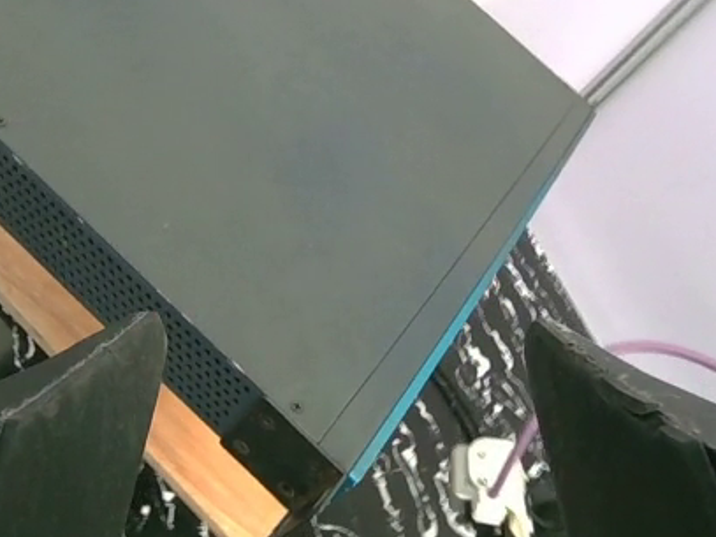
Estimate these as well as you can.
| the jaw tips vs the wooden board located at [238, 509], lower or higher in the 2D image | higher |
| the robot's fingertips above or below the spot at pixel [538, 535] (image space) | above |
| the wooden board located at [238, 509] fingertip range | 44cm |
